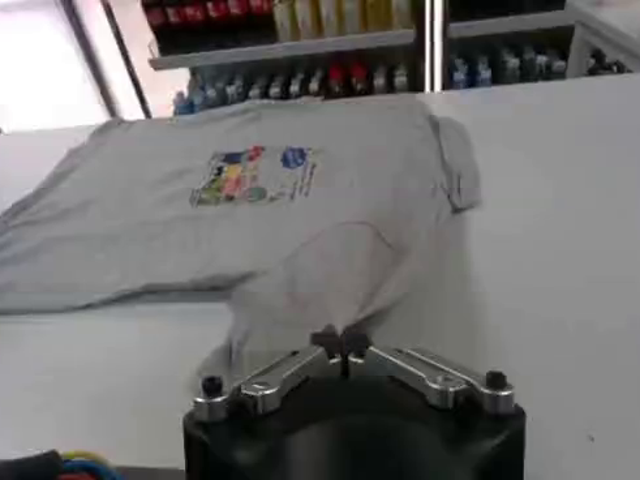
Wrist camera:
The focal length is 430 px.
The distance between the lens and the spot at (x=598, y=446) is 9.0 inches.
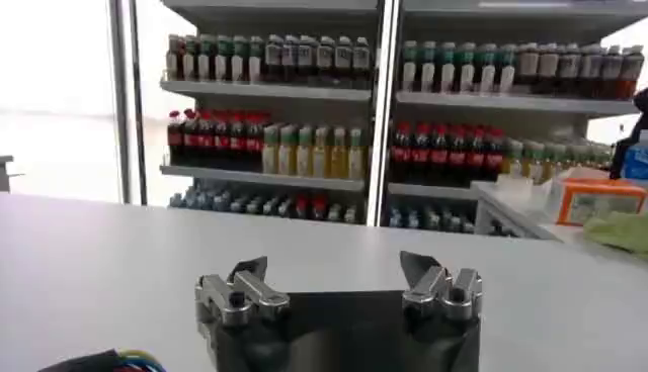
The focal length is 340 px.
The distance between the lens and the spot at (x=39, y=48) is 83.3 inches.
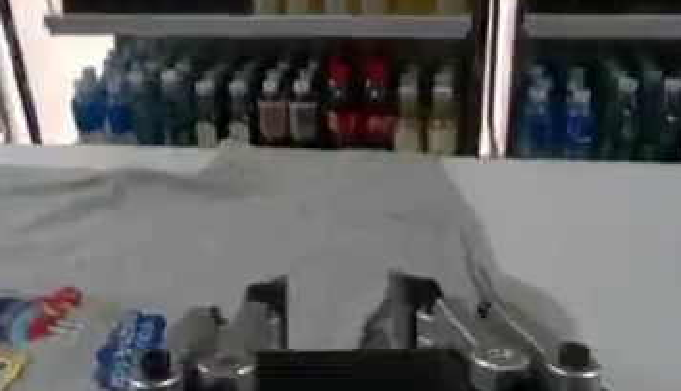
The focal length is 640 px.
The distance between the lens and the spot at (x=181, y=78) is 53.5 inches.
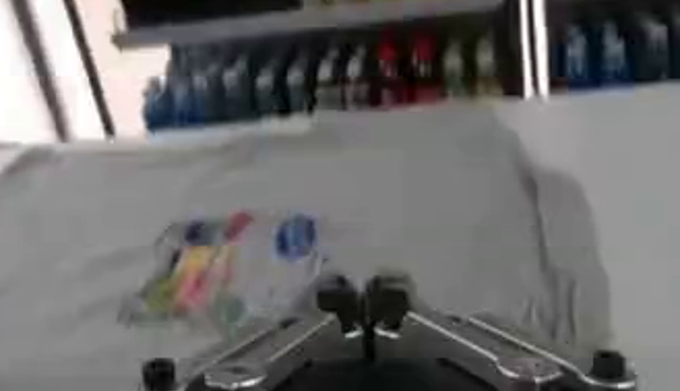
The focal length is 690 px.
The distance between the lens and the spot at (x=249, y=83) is 63.2 inches.
